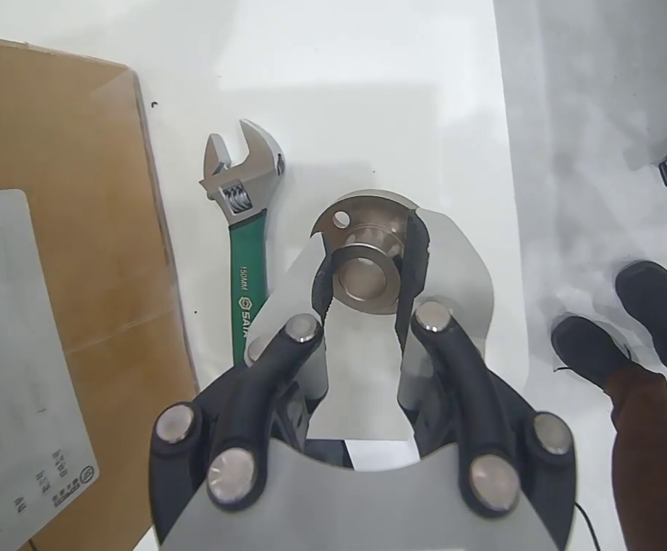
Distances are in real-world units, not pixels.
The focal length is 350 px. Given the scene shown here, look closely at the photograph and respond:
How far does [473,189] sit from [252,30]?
0.122 metres

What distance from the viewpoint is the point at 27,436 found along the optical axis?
5.54 inches

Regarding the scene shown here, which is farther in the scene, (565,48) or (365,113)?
(565,48)

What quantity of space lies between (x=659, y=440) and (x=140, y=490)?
68.2cm

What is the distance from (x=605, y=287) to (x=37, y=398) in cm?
88.0

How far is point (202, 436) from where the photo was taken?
0.074 metres

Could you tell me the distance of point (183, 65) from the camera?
0.165 meters

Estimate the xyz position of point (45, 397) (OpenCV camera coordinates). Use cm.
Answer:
(-11.5, 4.8, 14.7)

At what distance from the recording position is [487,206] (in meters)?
0.143

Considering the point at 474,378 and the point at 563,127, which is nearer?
the point at 474,378

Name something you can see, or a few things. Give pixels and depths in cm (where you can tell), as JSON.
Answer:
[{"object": "metal flanged bushing", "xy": [365, 281]}, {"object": "green-handled wrench", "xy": [244, 250], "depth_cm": 17.9}]

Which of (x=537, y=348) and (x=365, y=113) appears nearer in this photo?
(x=365, y=113)

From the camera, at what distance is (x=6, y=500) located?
133mm

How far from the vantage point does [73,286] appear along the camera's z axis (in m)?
0.156

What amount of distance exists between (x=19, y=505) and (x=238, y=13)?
217 millimetres

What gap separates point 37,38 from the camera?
0.186m

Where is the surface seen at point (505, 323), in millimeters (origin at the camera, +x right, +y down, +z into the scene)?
(78, 23, 158)

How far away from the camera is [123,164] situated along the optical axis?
6.82 inches
